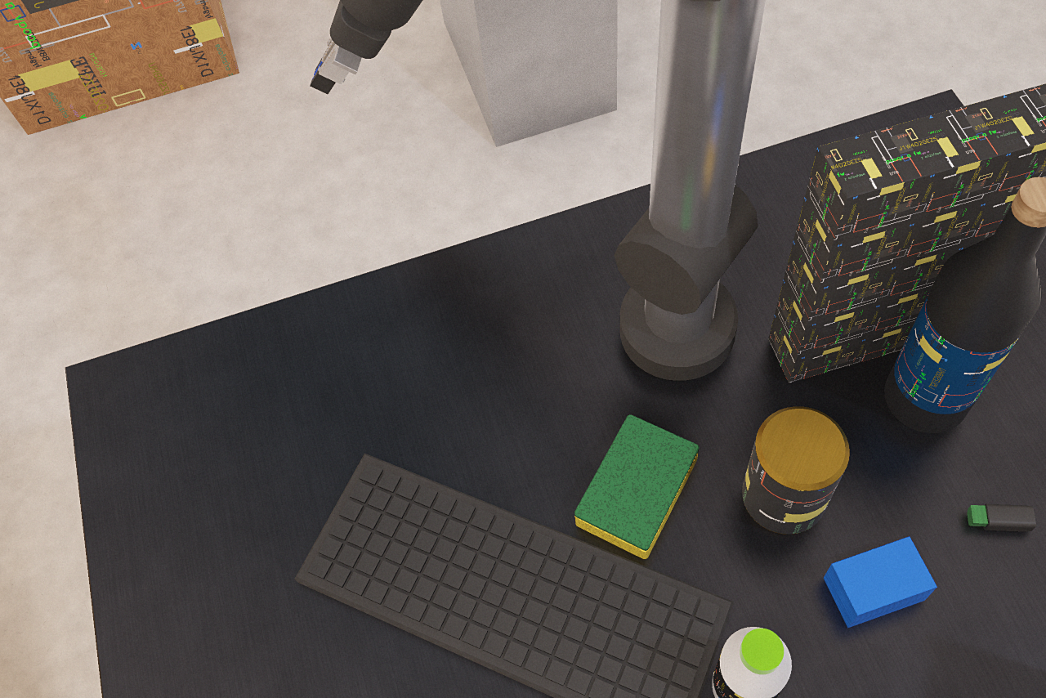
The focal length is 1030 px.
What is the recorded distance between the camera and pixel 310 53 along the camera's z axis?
8.012ft

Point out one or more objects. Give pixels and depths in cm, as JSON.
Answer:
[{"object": "block", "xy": [879, 582], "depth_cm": 83.5}, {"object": "can", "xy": [794, 469], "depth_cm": 81.5}]

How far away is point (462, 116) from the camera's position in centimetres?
230.6

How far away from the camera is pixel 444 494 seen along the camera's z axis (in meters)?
0.931

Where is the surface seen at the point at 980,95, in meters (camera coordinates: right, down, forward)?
(0.987, -0.548, 2.220)

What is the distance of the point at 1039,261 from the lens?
40.11 inches

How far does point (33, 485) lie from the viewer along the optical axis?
1.935 metres

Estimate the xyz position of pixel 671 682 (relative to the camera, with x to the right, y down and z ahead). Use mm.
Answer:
(120, 271, 834)

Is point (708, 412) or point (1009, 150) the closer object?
point (1009, 150)

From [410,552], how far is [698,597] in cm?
25.1

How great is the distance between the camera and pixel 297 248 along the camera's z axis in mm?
2160

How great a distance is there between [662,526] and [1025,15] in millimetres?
1968

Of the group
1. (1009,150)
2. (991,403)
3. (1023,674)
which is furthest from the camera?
(991,403)

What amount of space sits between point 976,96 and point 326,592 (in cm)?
190.9

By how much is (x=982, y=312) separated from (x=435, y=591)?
49.6cm

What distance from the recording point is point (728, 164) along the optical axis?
0.750 metres

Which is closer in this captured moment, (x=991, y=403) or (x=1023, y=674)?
(x=1023, y=674)

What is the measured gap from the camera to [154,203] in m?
2.251
